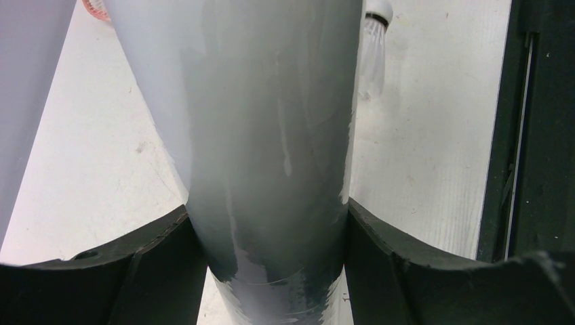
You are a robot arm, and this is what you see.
**Question:** Is the point at (382, 188) nearer to the camera than the point at (208, 217), or the other way round?
[1] the point at (382, 188) [2] the point at (208, 217)
**Answer:** [2] the point at (208, 217)

**Question:** Is the point at (196, 59) nearer to the camera than the point at (506, 20), or the other way round?
[1] the point at (506, 20) [2] the point at (196, 59)
**Answer:** [2] the point at (196, 59)

**Question:** Is the point at (521, 231) nearer to the camera than the point at (172, 32), or the other way round?
[1] the point at (521, 231) [2] the point at (172, 32)
**Answer:** [2] the point at (172, 32)

**Question:** Estimate the camera's range to the point at (308, 45).
[1] 2 cm [2] 7 cm [3] 4 cm [4] 1 cm
**Answer:** [2] 7 cm

**Question:** Kindly provide the distance between the point at (172, 32) and the point at (208, 217).
[1] 6 cm [2] 3 cm
**Answer:** [1] 6 cm

